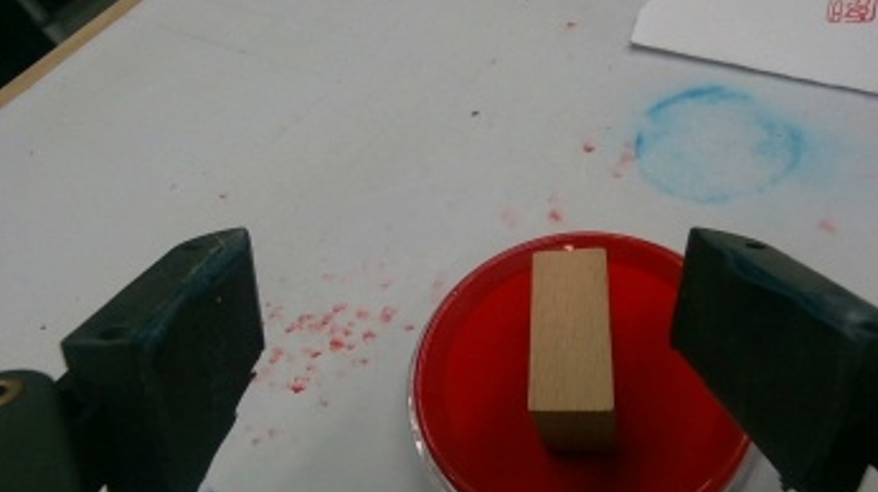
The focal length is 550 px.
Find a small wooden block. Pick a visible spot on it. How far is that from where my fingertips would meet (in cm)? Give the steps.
Where the fingertips would meet: pixel (463, 273), depth ≈ 10.8 cm
Small wooden block: pixel (569, 346), depth ≈ 10.3 cm
Ahead = object depth - fingertip depth = 10.3 - 10.8 = -0.5 cm
Right of the fingertips ≈ 2.0 cm
Down from the fingertips ≈ 1.4 cm
Distance = √(ahead² + right² + down²) = √((-0.5)² + 2.0² + 1.4²) = 2.5 cm
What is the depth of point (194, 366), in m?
0.078
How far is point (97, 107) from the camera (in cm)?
30.5
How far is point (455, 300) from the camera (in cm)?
14.4
